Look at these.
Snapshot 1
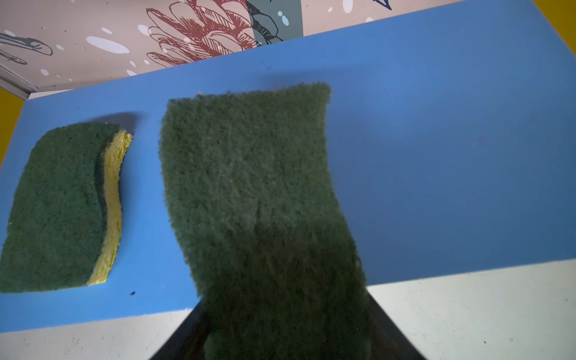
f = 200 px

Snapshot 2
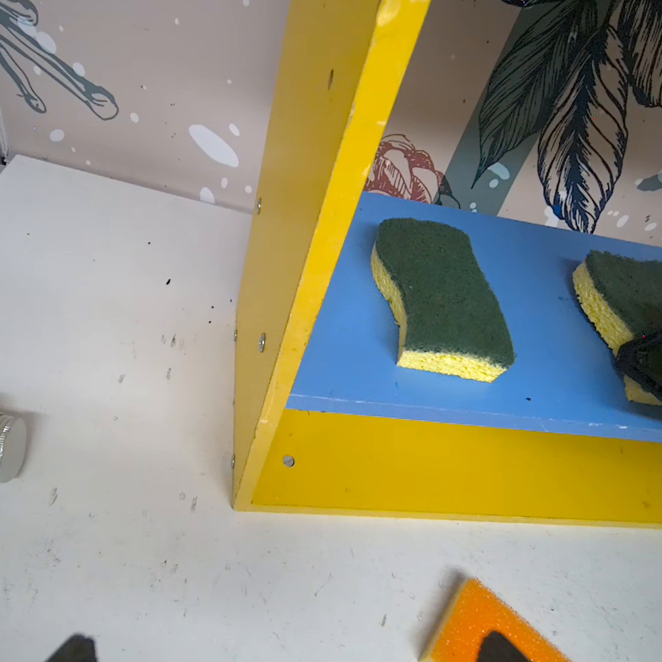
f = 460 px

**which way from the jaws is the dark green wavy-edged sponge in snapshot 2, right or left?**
right

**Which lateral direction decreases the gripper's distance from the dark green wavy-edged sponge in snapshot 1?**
left

